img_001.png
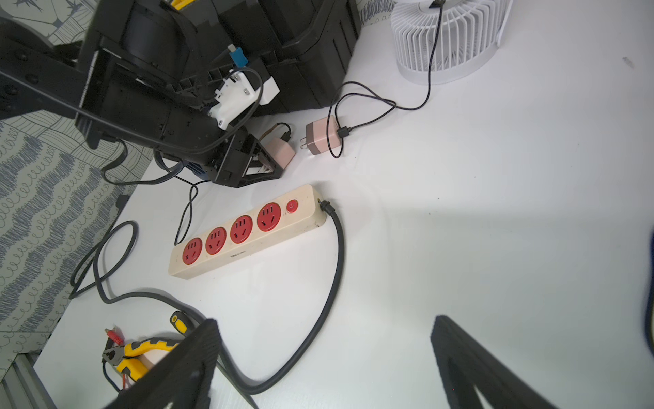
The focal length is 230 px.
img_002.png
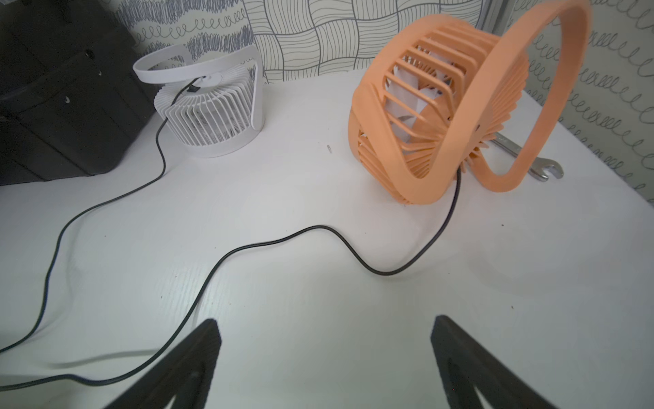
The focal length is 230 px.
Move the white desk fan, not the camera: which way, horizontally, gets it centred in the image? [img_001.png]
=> Left
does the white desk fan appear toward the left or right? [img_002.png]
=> Left
